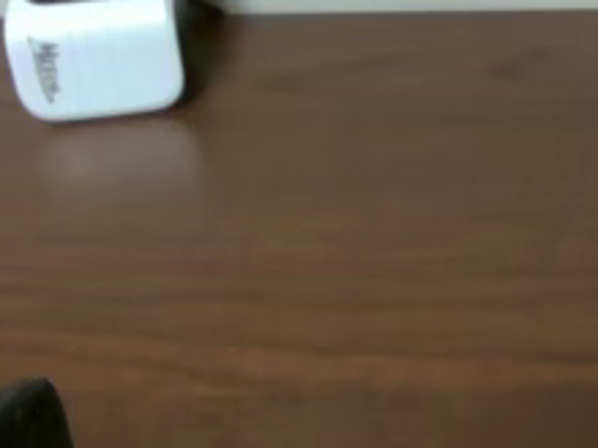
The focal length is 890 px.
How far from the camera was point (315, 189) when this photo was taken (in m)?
0.45

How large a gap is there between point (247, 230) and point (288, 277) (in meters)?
0.04

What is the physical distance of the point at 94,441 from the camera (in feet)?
1.13

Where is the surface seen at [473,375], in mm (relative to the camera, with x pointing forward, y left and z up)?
(335, -66, -57)

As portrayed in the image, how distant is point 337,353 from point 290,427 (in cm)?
3.9

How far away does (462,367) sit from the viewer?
339 mm

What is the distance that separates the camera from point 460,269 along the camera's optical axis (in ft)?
1.27

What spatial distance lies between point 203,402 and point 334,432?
2.06 inches

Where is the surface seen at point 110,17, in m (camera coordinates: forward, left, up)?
(0.505, 0.099, 0.112)

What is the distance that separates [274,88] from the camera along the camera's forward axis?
0.55m

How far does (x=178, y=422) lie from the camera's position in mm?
343

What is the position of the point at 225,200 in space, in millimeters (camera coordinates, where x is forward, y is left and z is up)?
(455, 33, 12)

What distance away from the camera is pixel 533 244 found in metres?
0.39

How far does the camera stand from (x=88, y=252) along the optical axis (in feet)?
1.43

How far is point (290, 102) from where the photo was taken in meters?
0.53

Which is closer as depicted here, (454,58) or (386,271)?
(386,271)

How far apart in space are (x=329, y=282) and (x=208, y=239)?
69mm

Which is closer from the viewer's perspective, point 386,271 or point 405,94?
point 386,271

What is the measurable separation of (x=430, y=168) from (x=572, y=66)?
0.452ft

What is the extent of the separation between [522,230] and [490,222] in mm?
16
